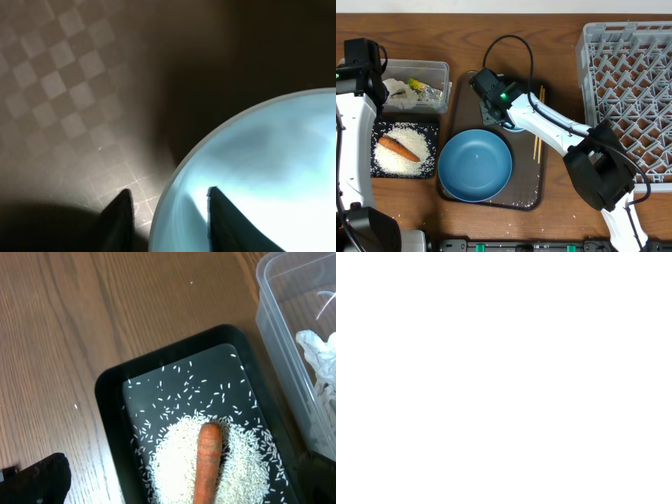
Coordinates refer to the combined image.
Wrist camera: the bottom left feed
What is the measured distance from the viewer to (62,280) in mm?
376

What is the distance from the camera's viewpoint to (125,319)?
0.343 m

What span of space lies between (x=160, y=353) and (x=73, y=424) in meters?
0.158

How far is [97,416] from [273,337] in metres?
0.239

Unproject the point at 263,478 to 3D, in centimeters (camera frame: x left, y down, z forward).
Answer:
(-11.1, 11.6, 27.1)

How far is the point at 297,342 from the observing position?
27.6 cm

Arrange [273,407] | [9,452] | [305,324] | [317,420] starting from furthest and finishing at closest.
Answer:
[9,452] > [305,324] > [273,407] > [317,420]

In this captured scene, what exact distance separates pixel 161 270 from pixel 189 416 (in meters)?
0.208

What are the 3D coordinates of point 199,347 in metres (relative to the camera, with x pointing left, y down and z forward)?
(-0.039, -0.038, 0.299)

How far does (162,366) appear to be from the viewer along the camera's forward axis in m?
0.317

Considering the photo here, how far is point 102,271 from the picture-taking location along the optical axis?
364mm

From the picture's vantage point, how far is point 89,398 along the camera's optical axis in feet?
1.107

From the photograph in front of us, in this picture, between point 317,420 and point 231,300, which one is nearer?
point 317,420

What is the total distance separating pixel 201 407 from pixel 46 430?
218mm

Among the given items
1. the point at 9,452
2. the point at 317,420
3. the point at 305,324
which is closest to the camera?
the point at 317,420

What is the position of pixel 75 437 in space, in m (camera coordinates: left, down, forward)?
(0.126, 0.080, 0.333)

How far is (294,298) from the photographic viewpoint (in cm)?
29.6

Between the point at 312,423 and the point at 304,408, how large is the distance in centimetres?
1.7

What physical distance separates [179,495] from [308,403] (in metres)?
0.183

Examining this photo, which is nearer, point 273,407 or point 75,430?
point 273,407

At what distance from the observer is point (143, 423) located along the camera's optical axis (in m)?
0.311

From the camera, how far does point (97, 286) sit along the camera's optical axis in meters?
0.362

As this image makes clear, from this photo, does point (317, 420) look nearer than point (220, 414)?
Yes
